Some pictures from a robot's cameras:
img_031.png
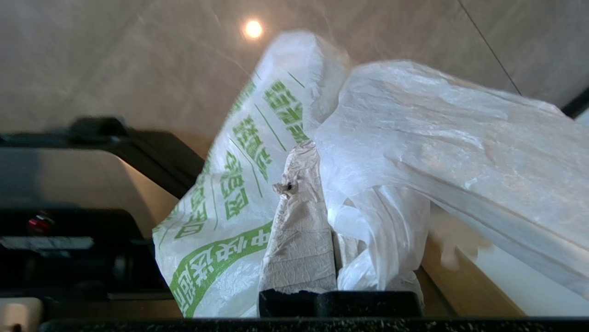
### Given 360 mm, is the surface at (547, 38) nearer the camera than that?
no

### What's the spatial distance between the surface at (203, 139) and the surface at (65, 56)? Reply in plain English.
Measured in 3D, the distance from the surface at (203, 139) to the surface at (65, 56) is 310 mm.

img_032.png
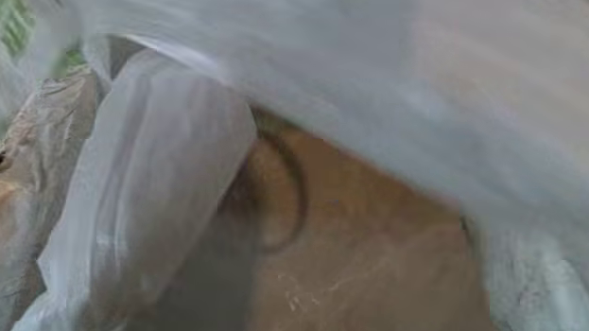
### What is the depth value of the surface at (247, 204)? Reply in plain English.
Relative to the camera, the surface at (247, 204) sits at a depth of 435 mm.

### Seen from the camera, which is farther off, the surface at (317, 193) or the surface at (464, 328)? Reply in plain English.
From the camera's viewpoint, the farther of the surface at (317, 193) and the surface at (464, 328) is the surface at (464, 328).

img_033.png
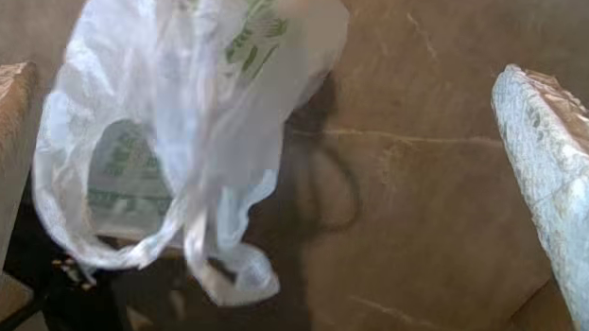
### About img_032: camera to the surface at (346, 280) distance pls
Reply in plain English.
The surface at (346, 280) lies at roughly 485 mm from the camera.

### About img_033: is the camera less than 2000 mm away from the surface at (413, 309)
yes

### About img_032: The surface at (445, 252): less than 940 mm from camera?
yes

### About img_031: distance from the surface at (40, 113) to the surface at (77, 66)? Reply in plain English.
A string stretched from the surface at (40, 113) to the surface at (77, 66) would measure 132 mm.

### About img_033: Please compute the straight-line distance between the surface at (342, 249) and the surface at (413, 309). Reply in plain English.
The segment joining the surface at (342, 249) and the surface at (413, 309) has a length of 121 mm.

